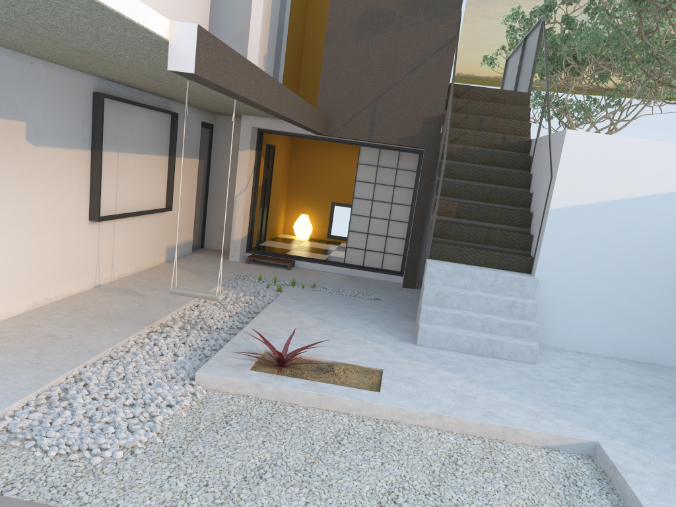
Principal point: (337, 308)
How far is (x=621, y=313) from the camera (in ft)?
20.2

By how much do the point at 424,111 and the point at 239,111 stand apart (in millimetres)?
2549

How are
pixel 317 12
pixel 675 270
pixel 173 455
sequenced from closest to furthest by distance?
1. pixel 173 455
2. pixel 675 270
3. pixel 317 12

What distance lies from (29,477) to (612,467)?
3.39 metres

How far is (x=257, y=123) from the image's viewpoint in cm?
856

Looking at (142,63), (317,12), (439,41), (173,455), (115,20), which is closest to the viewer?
(115,20)

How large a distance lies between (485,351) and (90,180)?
4.35m

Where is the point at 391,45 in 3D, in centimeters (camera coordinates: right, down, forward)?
(71, -353, 782)

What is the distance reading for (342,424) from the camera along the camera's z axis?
13.1 ft

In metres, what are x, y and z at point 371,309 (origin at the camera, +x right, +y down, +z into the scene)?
(0.39, 0.02, 6.89)

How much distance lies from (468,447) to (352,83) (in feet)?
18.9

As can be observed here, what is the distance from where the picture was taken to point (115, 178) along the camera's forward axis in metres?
6.47

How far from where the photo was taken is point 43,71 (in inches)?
197

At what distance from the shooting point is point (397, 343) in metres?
5.67

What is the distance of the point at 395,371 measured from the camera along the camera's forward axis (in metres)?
4.87

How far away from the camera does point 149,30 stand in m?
2.98

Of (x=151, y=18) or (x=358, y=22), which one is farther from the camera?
(x=358, y=22)

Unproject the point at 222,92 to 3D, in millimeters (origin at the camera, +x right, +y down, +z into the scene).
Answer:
(-813, -1523, 4113)

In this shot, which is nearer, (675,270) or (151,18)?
(151,18)

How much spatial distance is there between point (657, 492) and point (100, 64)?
5027 millimetres

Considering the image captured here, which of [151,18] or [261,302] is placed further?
[261,302]

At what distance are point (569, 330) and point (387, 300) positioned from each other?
7.40 feet

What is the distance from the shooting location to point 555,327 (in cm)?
627
